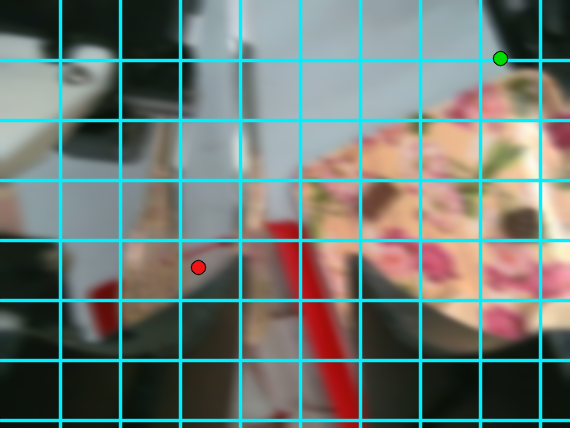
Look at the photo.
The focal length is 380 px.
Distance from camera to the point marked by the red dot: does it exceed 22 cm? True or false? True.
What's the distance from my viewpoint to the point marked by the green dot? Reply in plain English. The camera is separated from the point marked by the green dot by 29.4 cm.
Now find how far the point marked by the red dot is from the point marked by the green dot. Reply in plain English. In the real scene, the point marked by the green dot and the point marked by the red dot are separated by 31.5 cm, point to point.
